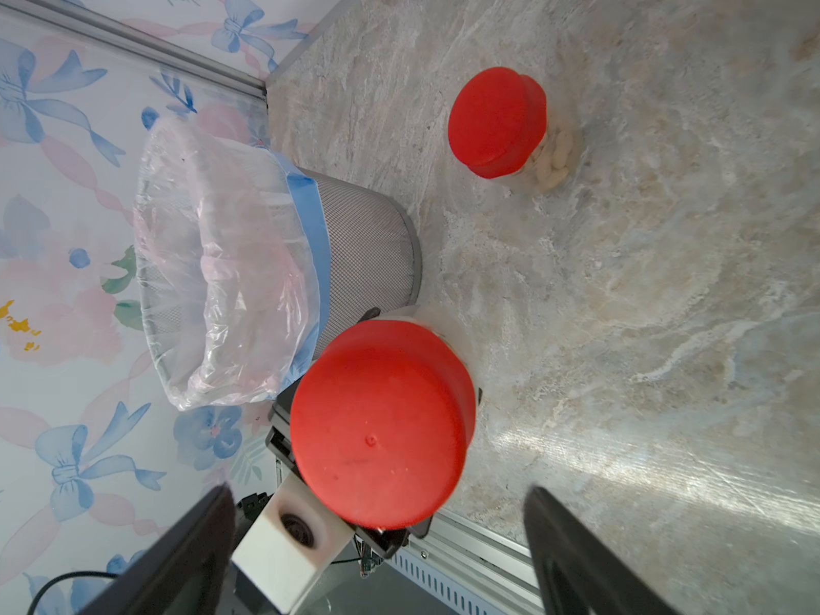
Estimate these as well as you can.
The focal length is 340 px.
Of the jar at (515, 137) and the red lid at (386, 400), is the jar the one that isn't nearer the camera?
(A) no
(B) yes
B
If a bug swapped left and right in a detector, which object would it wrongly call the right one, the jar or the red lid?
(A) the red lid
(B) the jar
A
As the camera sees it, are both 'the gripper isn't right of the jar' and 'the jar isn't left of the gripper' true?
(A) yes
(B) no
A
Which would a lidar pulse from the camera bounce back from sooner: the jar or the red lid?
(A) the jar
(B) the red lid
B
